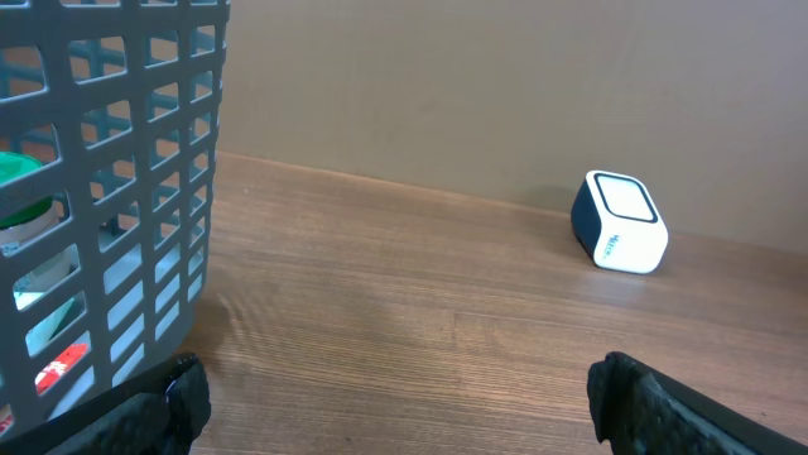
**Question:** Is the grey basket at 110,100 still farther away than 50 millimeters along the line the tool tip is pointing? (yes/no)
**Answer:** yes

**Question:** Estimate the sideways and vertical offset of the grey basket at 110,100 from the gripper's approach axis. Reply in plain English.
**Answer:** Aligning the claw with the grey basket at 110,100 in the tool frame takes 107 millimeters left and 49 millimeters up.

